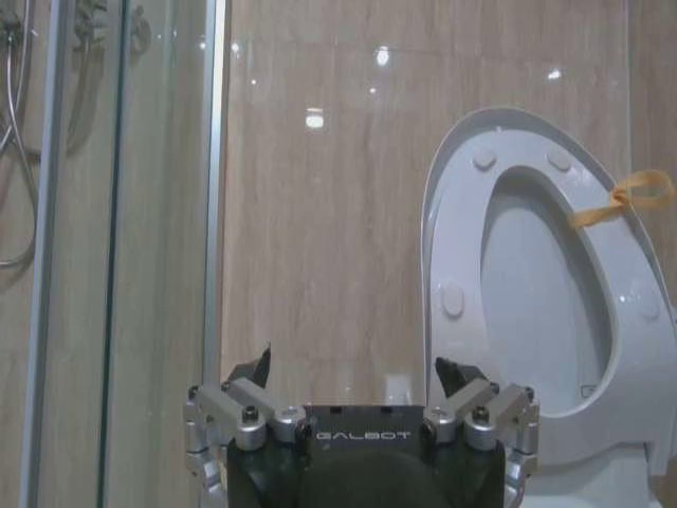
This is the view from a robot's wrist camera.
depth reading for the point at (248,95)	82.0 cm
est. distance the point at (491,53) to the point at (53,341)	95.4 cm
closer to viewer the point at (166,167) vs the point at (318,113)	the point at (166,167)
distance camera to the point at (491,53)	85.7 cm
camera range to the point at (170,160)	58.7 cm
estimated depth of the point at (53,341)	32.9 cm
